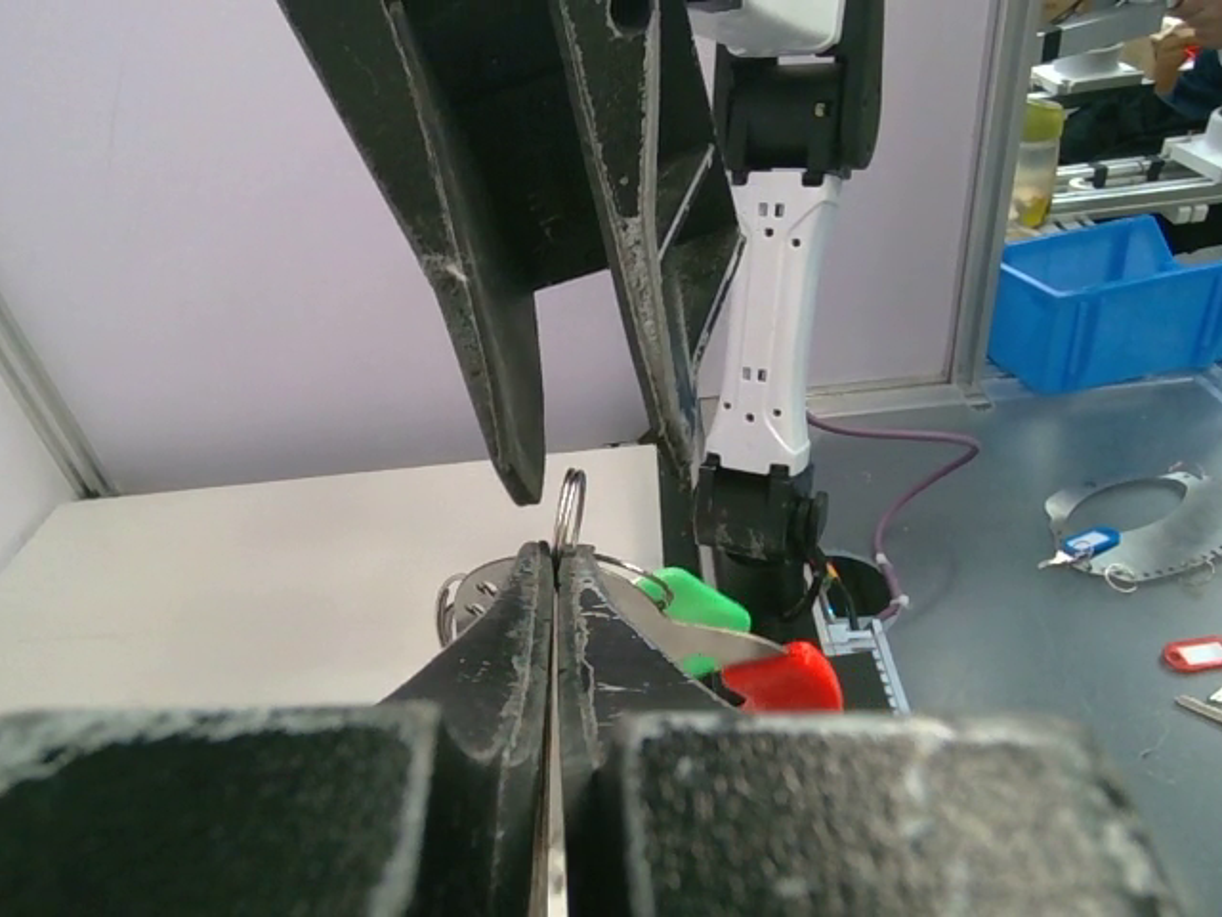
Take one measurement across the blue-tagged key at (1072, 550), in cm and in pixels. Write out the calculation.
True size ≈ 6.6 cm
Edge pixels: (1043, 562), (1117, 532)
Apparent size = √((1117 − 1043)² + (562 − 532)²) = 80 px
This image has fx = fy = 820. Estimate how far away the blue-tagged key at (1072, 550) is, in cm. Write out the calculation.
Depth = focal length × true size ÷ apparent size = 820 × 6.6 ÷ 80 = 67.7 cm
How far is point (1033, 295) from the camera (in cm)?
77.7
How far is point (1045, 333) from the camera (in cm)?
78.3
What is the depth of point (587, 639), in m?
0.098
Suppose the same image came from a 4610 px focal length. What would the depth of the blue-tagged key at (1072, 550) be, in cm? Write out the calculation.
Depth = focal length × true size ÷ apparent size = 4610 × 6.6 ÷ 80 = 380.3 cm
